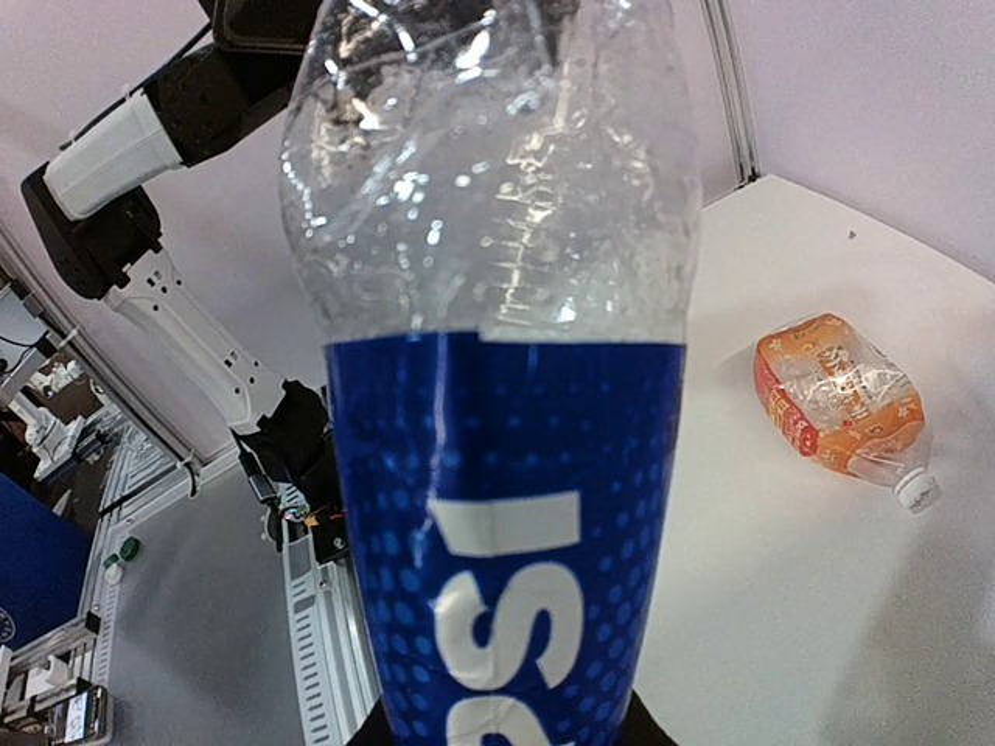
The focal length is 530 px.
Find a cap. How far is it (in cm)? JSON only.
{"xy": [918, 490], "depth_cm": 29.6}
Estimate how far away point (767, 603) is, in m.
0.331
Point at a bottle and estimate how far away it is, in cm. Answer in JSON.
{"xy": [492, 195], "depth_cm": 5.2}
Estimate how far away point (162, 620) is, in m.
0.534
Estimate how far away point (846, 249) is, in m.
0.555
